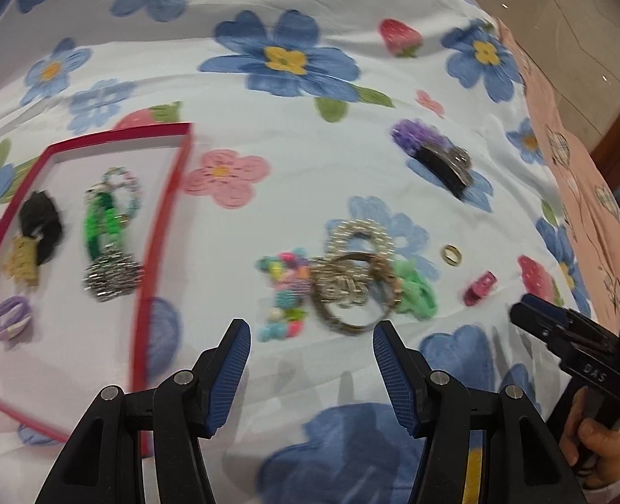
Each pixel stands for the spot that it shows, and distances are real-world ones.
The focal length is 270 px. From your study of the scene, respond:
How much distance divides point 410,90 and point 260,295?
0.532 metres

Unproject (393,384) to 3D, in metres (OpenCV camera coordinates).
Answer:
(0.030, 0.048, 0.086)

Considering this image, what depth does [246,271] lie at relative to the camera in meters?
0.190

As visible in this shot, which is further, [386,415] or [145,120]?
[145,120]

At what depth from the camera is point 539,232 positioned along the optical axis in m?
0.368

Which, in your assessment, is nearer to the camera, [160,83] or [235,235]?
[235,235]

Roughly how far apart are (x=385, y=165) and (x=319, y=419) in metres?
0.271

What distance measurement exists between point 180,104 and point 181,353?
28.4 centimetres

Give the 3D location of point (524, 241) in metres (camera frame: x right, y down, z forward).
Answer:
(0.323, -0.017, 0.310)

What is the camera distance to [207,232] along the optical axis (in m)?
0.201

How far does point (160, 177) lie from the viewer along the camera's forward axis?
0.221 m

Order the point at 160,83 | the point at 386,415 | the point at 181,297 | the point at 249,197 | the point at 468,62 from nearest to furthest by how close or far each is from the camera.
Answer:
the point at 386,415 → the point at 181,297 → the point at 249,197 → the point at 160,83 → the point at 468,62

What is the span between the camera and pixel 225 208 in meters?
0.217

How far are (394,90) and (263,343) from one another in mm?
510

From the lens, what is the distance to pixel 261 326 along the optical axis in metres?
0.169

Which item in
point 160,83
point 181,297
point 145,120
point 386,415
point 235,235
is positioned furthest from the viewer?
point 160,83

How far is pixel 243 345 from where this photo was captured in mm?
107

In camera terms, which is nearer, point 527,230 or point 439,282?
point 439,282

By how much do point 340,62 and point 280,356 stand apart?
0.503 m

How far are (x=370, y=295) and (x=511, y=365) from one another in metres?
0.161

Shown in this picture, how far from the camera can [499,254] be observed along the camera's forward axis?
272 mm

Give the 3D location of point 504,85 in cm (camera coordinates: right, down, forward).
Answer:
(49.0, -42.7, 44.6)

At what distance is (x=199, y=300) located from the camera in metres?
0.169
